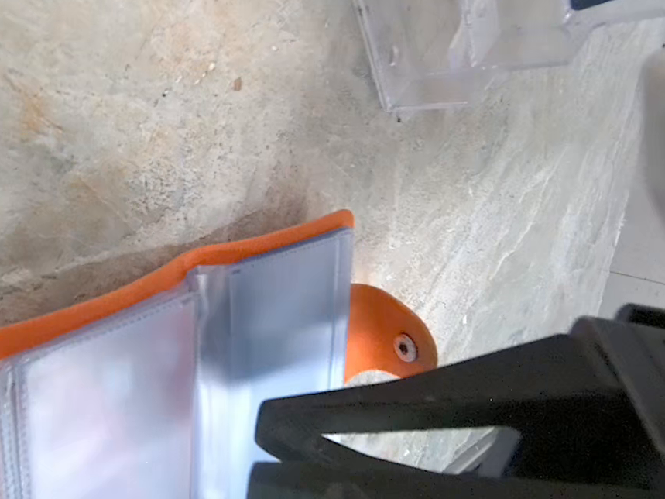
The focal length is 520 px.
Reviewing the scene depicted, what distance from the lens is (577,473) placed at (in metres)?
0.154

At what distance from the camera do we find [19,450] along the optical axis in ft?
0.344

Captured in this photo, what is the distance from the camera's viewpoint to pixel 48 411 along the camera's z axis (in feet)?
0.356

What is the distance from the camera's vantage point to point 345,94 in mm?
205

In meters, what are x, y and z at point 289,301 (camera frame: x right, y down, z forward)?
(-0.016, 0.016, 0.180)

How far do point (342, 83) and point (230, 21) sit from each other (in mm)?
63

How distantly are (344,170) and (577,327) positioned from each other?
91mm

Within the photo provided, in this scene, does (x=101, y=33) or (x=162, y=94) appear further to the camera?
(x=162, y=94)

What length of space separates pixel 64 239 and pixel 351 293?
0.127m

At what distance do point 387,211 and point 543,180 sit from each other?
0.719 feet

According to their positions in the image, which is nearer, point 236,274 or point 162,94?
point 162,94

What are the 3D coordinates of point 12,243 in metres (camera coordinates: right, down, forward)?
(-0.072, -0.001, 0.104)

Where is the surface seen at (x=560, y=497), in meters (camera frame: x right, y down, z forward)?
(0.039, 0.043, 0.121)

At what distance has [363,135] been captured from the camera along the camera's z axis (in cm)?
22.3

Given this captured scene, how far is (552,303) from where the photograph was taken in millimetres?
541

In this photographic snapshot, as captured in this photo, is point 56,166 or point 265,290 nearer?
point 56,166

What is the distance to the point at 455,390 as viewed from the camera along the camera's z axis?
0.144 metres

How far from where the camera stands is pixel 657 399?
140mm

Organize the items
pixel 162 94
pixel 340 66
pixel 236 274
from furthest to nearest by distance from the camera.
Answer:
pixel 340 66
pixel 236 274
pixel 162 94

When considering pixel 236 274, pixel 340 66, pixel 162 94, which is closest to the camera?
pixel 162 94

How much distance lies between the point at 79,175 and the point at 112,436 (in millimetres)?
64

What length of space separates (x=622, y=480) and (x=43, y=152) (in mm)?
144

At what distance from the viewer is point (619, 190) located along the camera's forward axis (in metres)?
0.656
